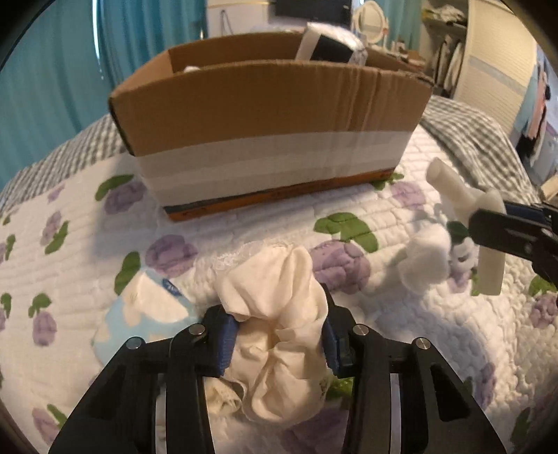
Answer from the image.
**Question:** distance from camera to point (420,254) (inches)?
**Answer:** Around 4.5 in.

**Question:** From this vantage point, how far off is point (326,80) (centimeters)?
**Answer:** Around 9.1 cm.

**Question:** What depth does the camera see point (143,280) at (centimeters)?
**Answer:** Around 10.9 cm.

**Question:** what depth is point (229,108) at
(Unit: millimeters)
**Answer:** Around 94 mm.

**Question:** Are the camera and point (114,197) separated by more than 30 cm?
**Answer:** No.

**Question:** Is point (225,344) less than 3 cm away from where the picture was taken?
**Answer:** No.

